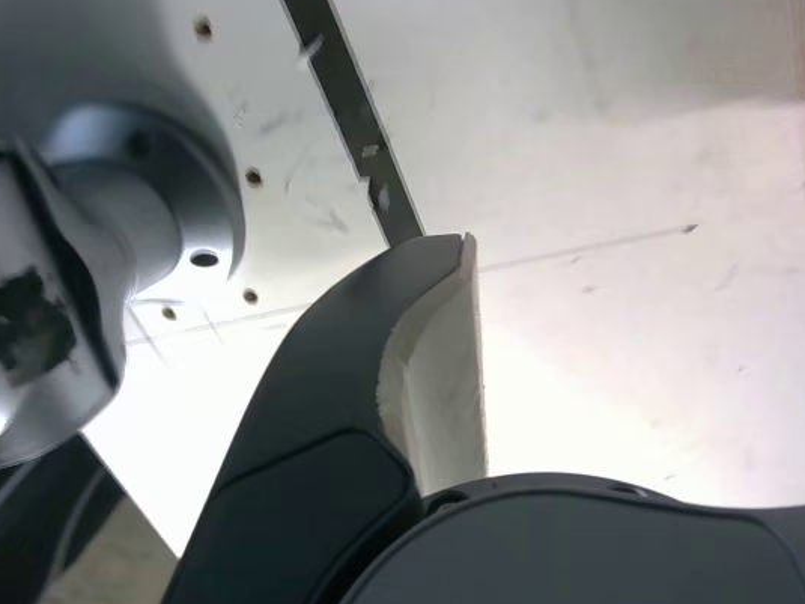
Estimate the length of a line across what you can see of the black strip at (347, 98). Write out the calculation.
Real size ≈ 1.9 cm
Endpoints: (329, 106), (367, 91)
Size in the image = √((367 - 329)² + (106 - 91)²) = 41 px
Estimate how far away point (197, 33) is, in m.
0.255
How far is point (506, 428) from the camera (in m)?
0.332
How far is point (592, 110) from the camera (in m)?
0.239
